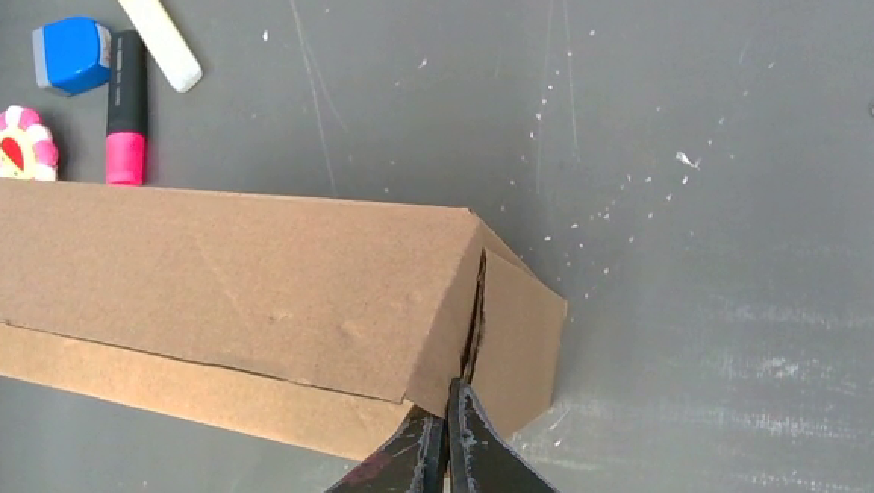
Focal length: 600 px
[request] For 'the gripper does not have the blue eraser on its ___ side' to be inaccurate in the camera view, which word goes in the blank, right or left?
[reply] left
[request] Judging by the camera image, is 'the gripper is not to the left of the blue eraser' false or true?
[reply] true
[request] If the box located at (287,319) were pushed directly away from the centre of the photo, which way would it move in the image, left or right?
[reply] left
